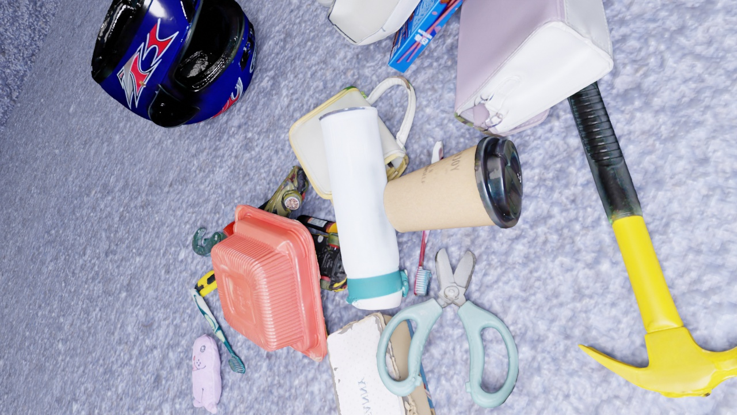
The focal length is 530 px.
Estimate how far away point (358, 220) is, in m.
0.560
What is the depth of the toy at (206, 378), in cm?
77.1
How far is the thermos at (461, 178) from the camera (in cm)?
54.9
